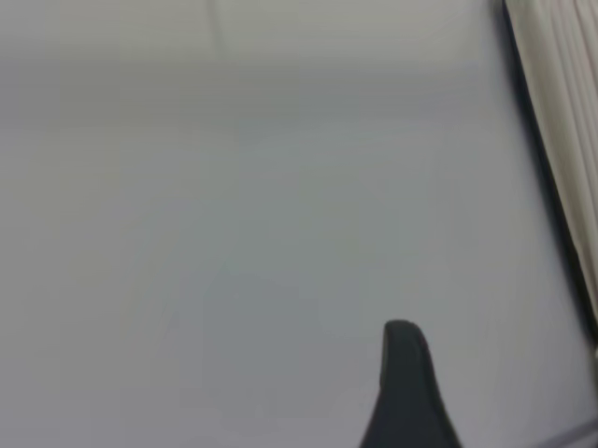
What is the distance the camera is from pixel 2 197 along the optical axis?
481mm
